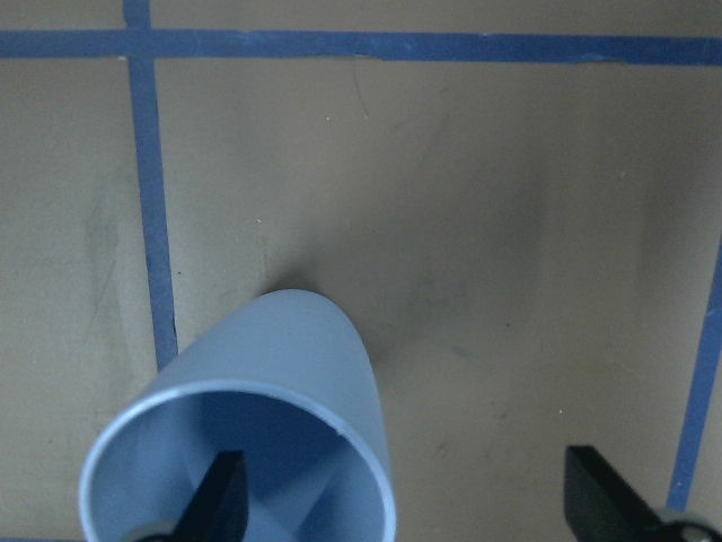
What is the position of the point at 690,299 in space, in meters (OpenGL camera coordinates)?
(0.137, -0.012, -0.219)

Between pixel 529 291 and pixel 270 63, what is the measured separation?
138mm

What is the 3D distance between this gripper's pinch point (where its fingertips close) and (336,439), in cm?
4.5

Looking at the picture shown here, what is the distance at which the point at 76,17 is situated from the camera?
0.634 feet

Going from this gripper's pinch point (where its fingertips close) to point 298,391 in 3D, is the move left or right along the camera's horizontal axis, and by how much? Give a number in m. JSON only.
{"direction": "left", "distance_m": 0.027}

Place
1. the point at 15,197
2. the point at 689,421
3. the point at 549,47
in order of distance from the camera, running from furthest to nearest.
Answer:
the point at 689,421
the point at 15,197
the point at 549,47

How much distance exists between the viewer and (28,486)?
0.25 meters

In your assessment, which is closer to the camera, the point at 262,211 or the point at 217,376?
the point at 217,376

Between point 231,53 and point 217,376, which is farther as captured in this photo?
point 231,53

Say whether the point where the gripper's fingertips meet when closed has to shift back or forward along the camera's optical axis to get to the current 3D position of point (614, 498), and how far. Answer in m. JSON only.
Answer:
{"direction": "back", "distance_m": 0.044}

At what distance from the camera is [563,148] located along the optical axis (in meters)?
0.20

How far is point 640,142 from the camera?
0.20 meters

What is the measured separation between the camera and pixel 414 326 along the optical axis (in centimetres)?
22.5

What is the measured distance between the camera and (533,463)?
243mm

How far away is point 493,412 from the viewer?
0.774ft

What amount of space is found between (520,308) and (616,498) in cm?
11.2

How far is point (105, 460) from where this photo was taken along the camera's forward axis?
0.443 feet

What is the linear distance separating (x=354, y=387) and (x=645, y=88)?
0.513ft

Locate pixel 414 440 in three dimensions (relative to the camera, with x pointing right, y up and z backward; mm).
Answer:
(23, -78, -241)

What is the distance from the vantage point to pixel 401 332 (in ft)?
0.74

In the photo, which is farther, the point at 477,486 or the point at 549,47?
the point at 477,486

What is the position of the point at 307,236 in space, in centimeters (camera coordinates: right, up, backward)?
(-2.3, 1.4, -21.5)

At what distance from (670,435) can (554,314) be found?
0.08m

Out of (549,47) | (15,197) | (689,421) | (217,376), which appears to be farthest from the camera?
(689,421)

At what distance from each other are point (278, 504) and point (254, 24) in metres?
0.17

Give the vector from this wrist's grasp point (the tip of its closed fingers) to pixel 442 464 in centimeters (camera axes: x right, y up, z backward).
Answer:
(2.5, -3.2, -8.4)

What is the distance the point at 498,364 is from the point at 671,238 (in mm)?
87
